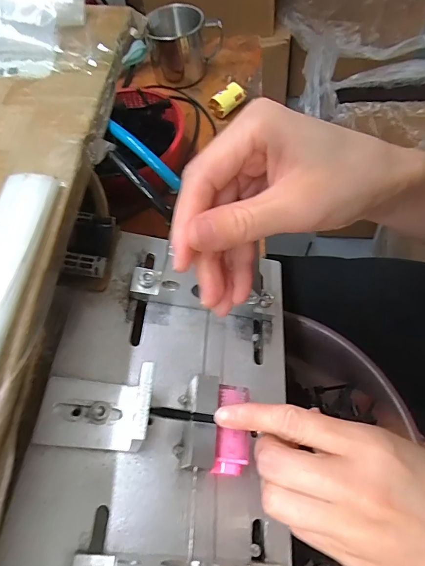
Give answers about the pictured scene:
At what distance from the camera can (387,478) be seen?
0.170m

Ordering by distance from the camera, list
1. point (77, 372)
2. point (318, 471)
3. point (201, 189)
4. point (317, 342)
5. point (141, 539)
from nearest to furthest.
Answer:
1. point (201, 189)
2. point (318, 471)
3. point (141, 539)
4. point (77, 372)
5. point (317, 342)

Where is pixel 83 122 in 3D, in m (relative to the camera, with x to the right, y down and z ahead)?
(-0.080, -0.100, 0.225)

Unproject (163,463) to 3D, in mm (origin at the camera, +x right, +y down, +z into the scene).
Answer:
(-30, 107, 230)

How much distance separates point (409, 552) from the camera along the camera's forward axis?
0.550 feet

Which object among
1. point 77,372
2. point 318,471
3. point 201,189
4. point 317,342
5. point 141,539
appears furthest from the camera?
point 317,342

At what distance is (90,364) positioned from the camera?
9.68 inches

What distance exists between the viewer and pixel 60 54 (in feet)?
0.844

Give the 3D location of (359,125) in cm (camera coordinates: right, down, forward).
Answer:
(33.1, -35.4, 82.9)

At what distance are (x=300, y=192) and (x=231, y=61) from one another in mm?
411

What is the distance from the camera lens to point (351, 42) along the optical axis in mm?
1223

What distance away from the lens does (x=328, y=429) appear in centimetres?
19.2

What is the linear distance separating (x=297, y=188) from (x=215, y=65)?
409 mm

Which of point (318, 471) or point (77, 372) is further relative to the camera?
point (77, 372)

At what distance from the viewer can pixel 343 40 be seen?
124.1 cm

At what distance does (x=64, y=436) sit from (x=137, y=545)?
6.9 centimetres

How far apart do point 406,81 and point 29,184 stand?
102.6 centimetres

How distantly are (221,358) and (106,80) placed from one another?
8.23 inches

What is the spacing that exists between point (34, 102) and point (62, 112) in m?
0.025

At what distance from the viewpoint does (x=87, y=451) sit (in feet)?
0.727

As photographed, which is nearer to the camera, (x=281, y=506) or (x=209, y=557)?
(x=281, y=506)

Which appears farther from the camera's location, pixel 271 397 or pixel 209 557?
pixel 271 397

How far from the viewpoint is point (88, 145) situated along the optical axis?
8.66 inches
